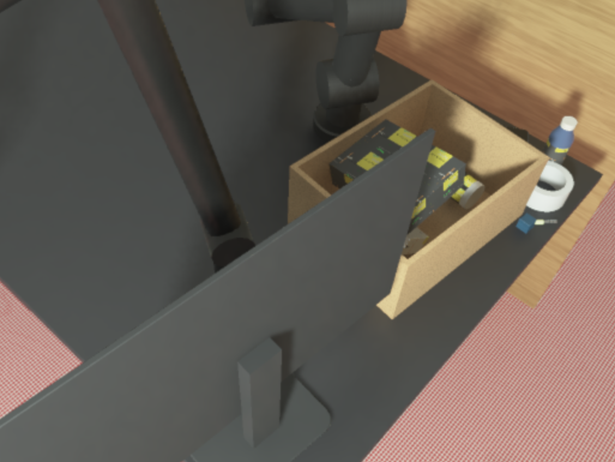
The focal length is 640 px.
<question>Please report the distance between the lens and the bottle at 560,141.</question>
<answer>about 4.5 feet</answer>
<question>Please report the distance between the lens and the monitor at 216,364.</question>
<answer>about 2.6 feet</answer>
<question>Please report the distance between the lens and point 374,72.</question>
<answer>about 4.6 feet</answer>
